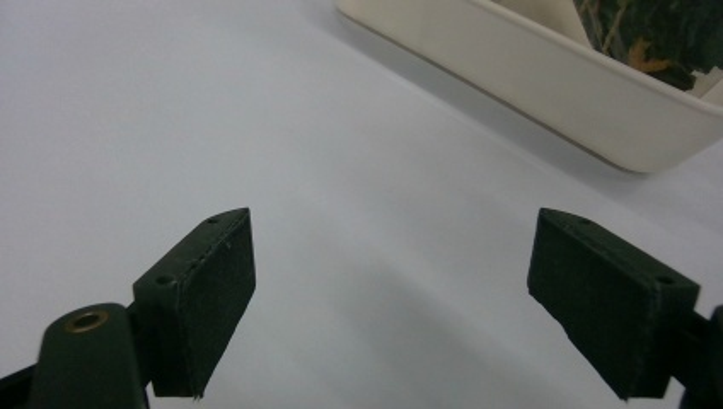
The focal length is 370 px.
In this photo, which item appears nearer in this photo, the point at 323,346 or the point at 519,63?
the point at 323,346

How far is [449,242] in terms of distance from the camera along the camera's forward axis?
0.155 metres

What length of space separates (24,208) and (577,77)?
0.237m

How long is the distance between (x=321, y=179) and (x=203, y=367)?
10.8cm

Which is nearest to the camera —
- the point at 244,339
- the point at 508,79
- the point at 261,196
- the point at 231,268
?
the point at 231,268

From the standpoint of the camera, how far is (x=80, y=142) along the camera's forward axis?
6.68 inches

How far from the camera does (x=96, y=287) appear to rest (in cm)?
13.6

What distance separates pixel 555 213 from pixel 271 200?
111mm

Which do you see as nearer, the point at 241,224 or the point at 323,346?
the point at 241,224

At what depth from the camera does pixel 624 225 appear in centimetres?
16.6

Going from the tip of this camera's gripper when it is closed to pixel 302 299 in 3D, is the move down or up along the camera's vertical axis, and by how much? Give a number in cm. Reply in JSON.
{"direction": "down", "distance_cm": 2.9}

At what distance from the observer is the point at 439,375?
12.8 cm

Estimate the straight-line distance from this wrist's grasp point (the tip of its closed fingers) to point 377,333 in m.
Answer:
0.046

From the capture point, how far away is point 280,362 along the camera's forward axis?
12.7cm

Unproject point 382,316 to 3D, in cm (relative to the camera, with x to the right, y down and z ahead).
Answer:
(0.8, 4.2, 13.7)

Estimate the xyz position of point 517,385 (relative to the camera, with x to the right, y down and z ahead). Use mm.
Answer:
(55, 63, 128)

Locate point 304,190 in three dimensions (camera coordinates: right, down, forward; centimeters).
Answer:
(-2.5, -0.6, 16.4)

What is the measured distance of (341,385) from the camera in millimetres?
124

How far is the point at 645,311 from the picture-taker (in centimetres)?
6.4

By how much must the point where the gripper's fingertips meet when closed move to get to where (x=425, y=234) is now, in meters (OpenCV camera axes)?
(0.019, 0.006, 0.044)

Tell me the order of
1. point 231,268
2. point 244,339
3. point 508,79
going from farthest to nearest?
point 508,79
point 244,339
point 231,268

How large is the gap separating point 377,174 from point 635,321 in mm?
118

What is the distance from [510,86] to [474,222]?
7.5 cm

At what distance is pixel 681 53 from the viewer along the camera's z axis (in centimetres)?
13.9

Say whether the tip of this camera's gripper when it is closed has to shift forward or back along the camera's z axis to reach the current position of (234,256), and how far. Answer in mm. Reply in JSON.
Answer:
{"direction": "back", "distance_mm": 30}

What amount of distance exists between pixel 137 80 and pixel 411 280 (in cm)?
17.3
